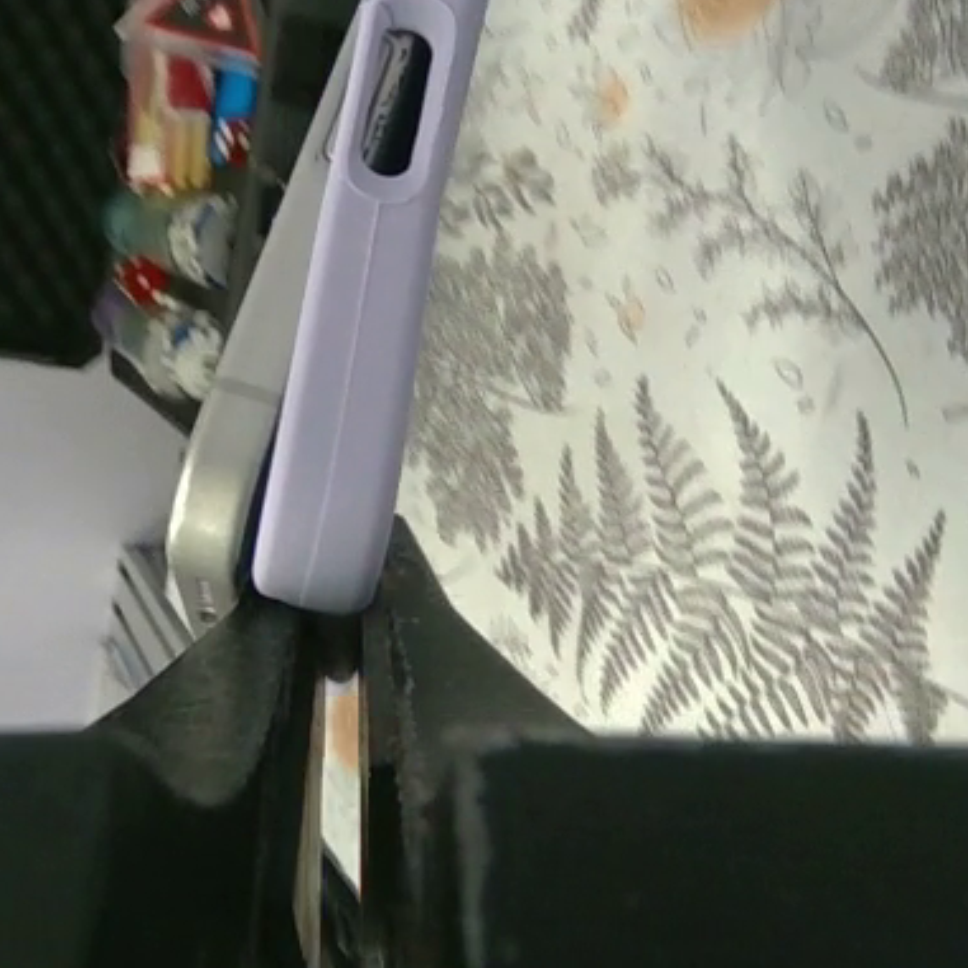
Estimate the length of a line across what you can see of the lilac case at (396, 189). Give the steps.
Actual span ≈ 1.1 cm
Opposite edges: (332, 175), (441, 199)
Span in pixels = sqrt((441 - 332)^2 + (199 - 175)^2) = 112 px
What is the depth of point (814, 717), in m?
0.240
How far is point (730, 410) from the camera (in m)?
0.270
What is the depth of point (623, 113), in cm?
31.6
